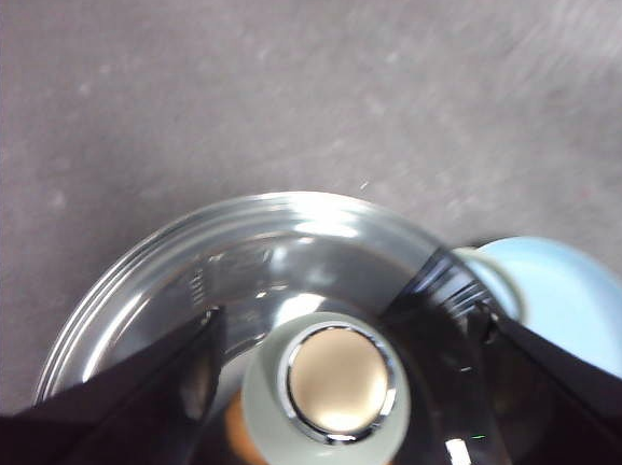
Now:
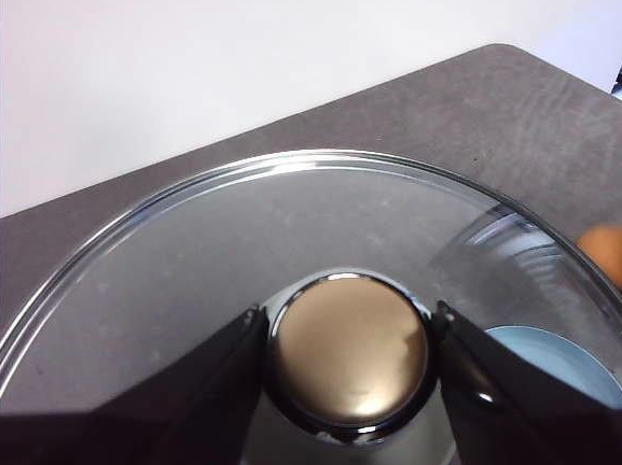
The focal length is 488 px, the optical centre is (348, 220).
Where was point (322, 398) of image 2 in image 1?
moved
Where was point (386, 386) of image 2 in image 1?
moved
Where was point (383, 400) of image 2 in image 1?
moved
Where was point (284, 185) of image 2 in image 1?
[264, 5]
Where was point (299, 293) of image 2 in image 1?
moved
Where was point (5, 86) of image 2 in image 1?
out of view
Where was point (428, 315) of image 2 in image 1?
on the gripper
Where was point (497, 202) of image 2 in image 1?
moved
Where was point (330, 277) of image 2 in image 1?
moved
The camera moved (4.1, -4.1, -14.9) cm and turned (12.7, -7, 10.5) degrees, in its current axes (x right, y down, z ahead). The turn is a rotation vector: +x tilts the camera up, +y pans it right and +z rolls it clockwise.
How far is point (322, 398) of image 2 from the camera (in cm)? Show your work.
Same point in image 1: it moved, so can't triangulate
Depth ≈ 10.4 cm
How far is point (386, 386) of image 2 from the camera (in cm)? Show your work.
Same point in image 1: it moved, so can't triangulate
Depth ≈ 10.5 cm
